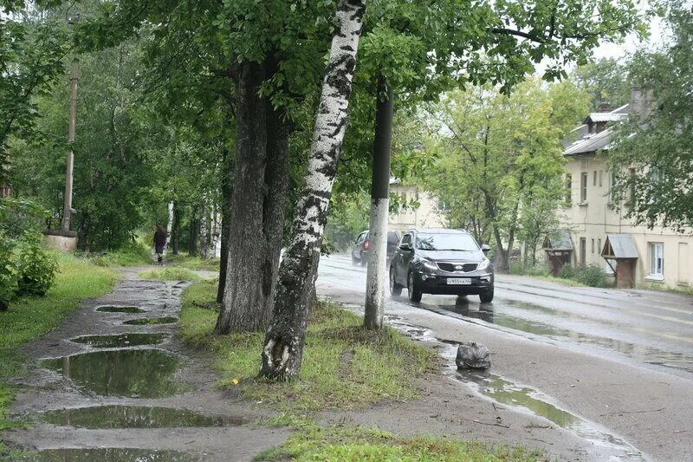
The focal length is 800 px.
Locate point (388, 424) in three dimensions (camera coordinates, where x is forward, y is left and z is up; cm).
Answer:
(705, -37, -169)

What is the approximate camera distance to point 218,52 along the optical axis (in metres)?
12.4

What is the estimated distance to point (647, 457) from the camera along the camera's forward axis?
649cm

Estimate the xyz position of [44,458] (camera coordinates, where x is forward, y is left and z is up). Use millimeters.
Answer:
(5848, 2194, -1650)

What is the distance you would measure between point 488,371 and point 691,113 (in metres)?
20.8

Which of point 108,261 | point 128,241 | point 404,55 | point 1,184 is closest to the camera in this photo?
point 404,55

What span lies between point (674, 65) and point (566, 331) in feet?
54.2

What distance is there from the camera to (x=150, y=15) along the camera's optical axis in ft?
39.8

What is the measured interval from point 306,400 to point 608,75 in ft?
90.8

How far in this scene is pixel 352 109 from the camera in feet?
42.6

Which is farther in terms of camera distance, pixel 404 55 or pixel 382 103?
pixel 382 103

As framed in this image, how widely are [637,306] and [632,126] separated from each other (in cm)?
1171

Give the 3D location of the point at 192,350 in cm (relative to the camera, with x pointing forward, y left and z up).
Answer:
(1138, 217, -169)

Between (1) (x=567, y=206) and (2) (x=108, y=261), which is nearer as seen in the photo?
(2) (x=108, y=261)

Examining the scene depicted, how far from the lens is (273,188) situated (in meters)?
12.0

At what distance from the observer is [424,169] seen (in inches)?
588

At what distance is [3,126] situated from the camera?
44.9 feet

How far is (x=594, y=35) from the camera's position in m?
11.7

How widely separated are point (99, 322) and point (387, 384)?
7.67 m

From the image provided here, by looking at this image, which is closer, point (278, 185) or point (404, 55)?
point (404, 55)

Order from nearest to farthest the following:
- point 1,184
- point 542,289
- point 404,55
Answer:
point 404,55 < point 1,184 < point 542,289

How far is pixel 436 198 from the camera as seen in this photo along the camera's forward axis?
183 feet

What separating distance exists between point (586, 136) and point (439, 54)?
4561 cm
